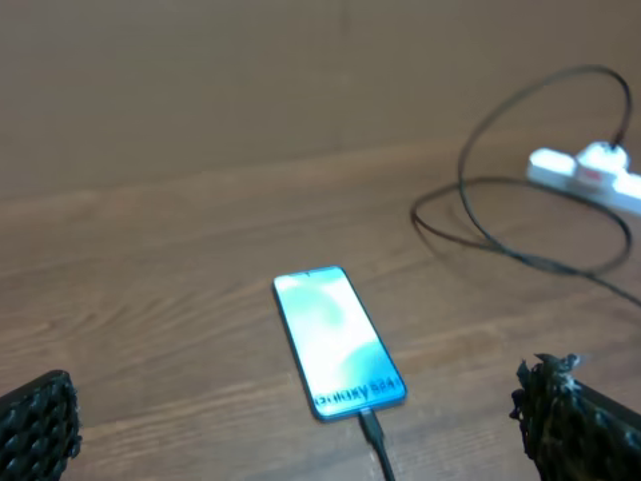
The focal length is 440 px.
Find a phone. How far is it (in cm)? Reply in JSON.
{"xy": [350, 376], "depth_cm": 34.7}
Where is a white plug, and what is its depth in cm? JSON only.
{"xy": [590, 174], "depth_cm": 53.7}
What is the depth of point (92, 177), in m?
0.597
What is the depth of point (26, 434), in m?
0.071
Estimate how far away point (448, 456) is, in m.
0.303
